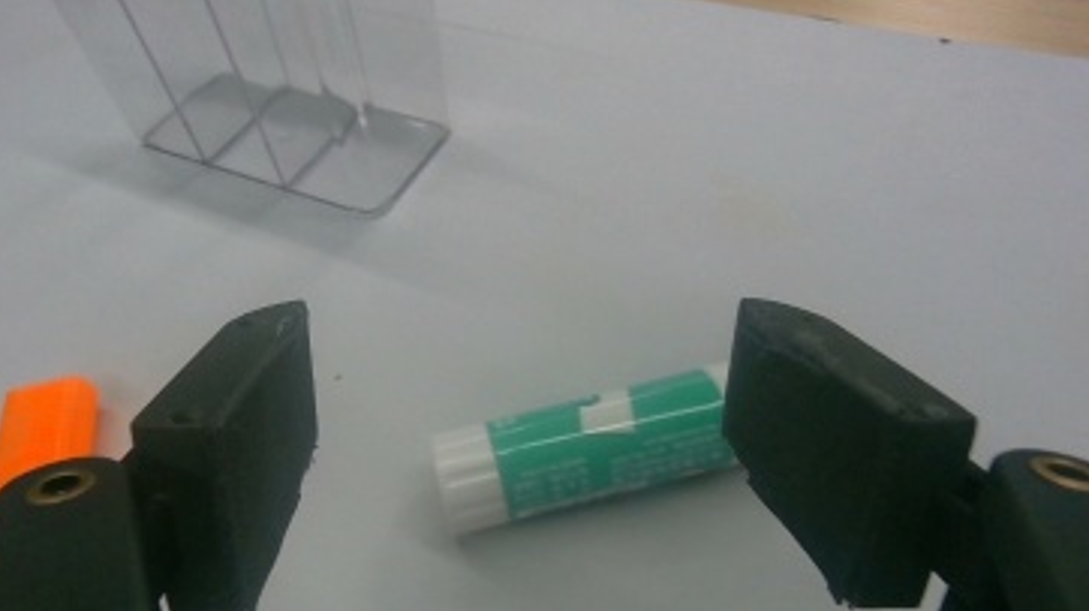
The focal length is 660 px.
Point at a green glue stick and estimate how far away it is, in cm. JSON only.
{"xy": [615, 443], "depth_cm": 15.5}
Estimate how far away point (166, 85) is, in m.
0.24
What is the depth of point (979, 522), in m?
0.07
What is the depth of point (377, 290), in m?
0.22
